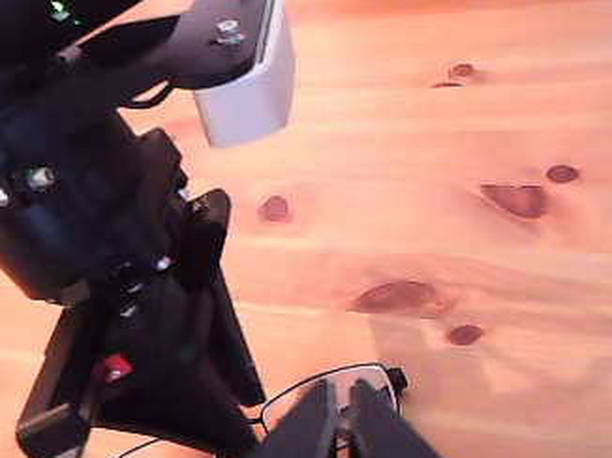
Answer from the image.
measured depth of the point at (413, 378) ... 33.7 centimeters
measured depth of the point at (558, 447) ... 29.2 centimeters
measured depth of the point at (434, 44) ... 55.3 centimeters
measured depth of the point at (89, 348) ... 24.2 centimeters
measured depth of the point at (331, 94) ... 54.2 centimeters
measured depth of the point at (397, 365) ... 34.5 centimeters
